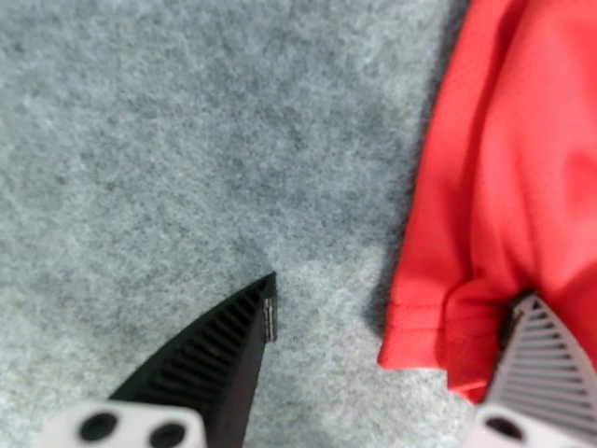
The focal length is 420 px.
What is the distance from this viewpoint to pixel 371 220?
130 millimetres

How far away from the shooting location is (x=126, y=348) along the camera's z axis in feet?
0.490

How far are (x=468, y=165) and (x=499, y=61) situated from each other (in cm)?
2.8

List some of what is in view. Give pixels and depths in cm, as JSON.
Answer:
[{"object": "red sleeve hem", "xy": [438, 327], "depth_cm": 12.9}]

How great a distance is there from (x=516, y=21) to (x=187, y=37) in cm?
8.4

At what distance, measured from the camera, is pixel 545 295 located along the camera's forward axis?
0.116 m

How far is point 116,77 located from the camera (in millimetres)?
114

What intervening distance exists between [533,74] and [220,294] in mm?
109

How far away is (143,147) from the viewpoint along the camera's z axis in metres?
0.121

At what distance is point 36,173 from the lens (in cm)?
12.4

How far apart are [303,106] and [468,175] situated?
5.0 cm

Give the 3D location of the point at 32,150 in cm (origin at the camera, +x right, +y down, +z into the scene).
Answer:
(-7.4, -2.0, 12.2)

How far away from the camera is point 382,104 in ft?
0.384

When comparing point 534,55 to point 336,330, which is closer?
point 534,55

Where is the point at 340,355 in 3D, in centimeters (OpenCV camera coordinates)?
(1.7, 4.8, 15.1)

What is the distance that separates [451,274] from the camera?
12.7 centimetres
